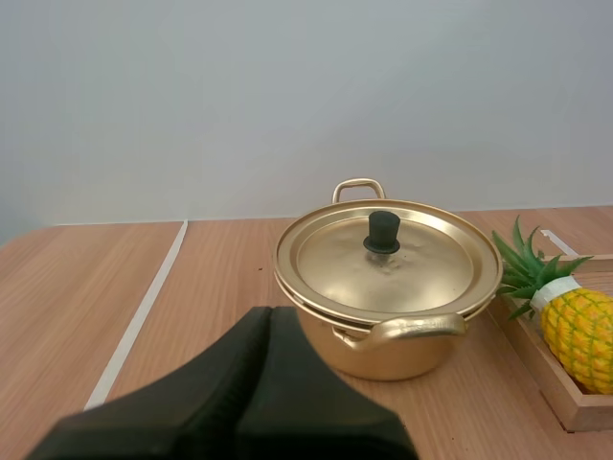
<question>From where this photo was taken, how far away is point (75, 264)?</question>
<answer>0.415 m</answer>
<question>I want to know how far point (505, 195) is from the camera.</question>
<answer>0.497 m</answer>
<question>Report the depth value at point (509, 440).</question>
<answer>0.230 m</answer>
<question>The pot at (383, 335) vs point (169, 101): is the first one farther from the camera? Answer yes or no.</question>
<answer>No</answer>
